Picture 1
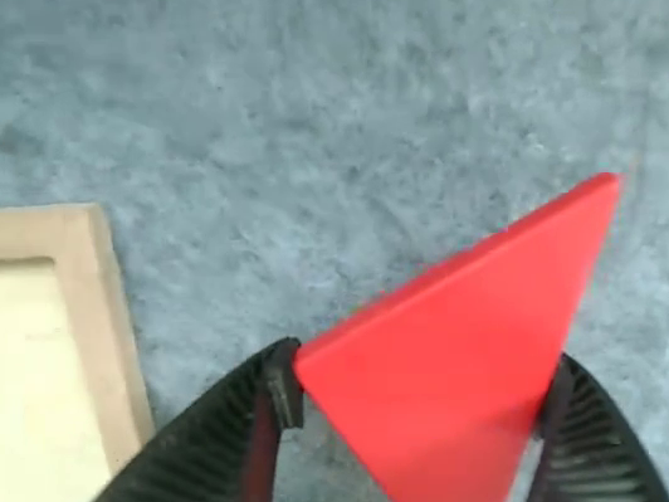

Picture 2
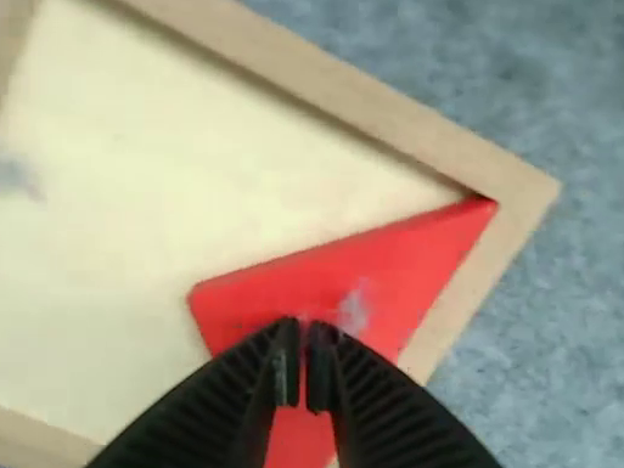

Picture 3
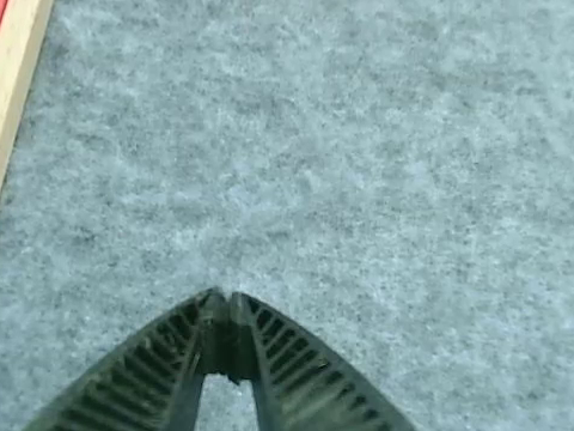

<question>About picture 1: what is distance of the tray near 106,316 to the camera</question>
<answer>0.128 metres</answer>
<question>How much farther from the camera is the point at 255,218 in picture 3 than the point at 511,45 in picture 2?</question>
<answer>0.046 metres</answer>
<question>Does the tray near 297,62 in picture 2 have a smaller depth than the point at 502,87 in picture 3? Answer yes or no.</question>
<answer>yes</answer>
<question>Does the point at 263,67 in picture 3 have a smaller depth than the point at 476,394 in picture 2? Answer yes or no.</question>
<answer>no</answer>
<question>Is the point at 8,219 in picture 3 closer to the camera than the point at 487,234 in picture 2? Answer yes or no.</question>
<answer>no</answer>
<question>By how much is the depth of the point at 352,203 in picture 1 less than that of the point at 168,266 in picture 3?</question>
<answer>0.025 metres</answer>
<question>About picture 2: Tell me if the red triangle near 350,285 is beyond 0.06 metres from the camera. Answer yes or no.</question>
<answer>yes</answer>
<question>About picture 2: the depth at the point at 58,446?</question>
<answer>0.138 metres</answer>
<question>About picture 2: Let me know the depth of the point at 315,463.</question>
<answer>0.133 metres</answer>
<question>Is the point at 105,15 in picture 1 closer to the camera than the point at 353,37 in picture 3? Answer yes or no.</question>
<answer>yes</answer>
